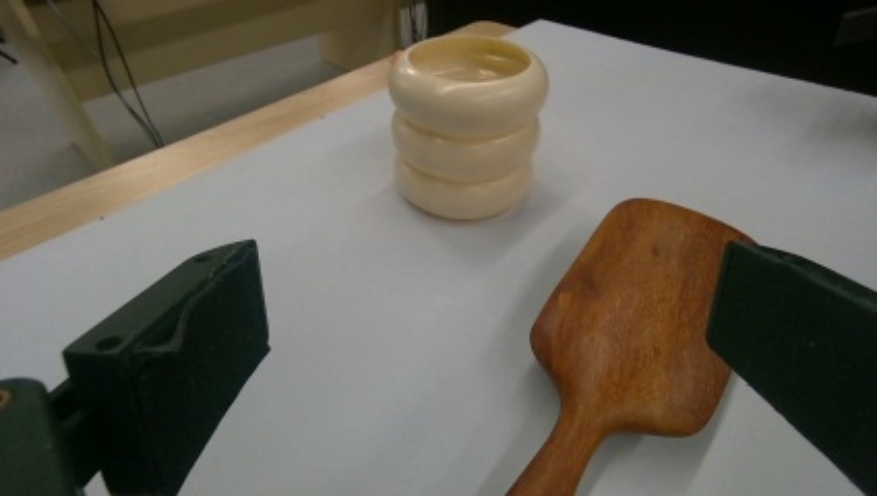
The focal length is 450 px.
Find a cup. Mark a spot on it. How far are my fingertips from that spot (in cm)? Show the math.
Where the fingertips would meet: pixel (478, 256), depth ≈ 11.2 cm
Cup: pixel (470, 125), depth ≈ 26.5 cm
Ahead = object depth − fingertip depth = 26.5 − 11.2 = 15.3 cm
Right of the fingertips ≈ 0.9 cm
Down from the fingertips ≈ -7.5 cm
Total distance = √(ahead² + right² + down²) = √(15.3² + 0.9² + (-7.5)²) = 17.1 cm
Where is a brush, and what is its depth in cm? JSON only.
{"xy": [644, 311], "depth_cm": 20.7}
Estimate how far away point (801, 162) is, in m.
0.379
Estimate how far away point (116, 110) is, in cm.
147.1
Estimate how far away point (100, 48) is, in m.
1.185
